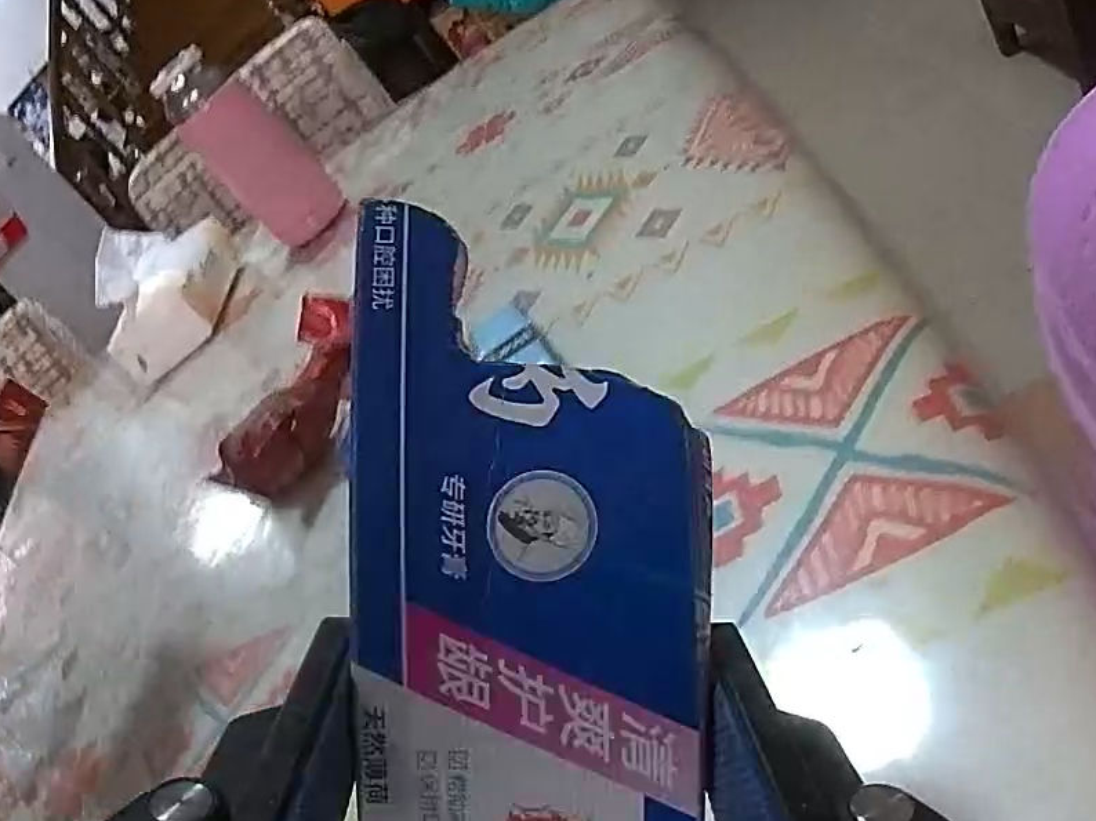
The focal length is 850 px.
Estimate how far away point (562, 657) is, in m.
0.102
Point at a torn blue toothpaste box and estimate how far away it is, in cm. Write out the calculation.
Position in the image: (525, 462)
Edges: (350, 635), (708, 628)
Size in pixels = sqrt((708 - 350)^2 + (635 - 628)^2) = 358 px
Real size ≈ 4.6 cm
Depth = focal length * real size / size in pixels = 850 * 4.6 / 358 = 10.9 cm
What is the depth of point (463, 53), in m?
2.588
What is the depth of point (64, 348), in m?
1.039
